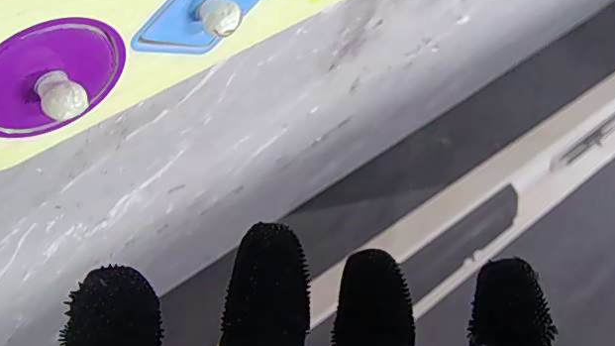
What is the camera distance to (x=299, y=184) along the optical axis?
50.7 cm

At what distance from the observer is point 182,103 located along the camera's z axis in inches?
9.92

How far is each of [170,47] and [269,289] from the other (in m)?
0.126

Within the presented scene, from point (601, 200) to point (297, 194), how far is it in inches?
17.11

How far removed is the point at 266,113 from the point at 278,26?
0.290ft

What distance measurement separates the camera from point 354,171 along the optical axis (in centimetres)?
59.9

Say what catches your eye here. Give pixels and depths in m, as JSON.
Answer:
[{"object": "seated purple circle", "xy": [43, 76], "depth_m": 0.174}]

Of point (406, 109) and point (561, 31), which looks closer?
point (406, 109)

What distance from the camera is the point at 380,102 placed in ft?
1.541

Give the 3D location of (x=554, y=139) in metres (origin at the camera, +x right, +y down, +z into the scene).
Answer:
(0.331, -0.045, 0.707)

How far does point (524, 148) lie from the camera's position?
2.251ft

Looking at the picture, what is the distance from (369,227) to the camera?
22.96 inches

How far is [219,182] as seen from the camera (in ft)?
1.201

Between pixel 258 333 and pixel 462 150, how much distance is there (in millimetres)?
598

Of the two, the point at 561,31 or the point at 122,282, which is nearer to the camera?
the point at 122,282

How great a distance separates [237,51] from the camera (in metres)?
0.237

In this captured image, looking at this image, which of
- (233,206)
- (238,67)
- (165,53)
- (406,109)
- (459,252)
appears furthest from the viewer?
(459,252)

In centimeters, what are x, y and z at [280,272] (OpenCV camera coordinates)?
(-0.5, 2.0, 10.7)
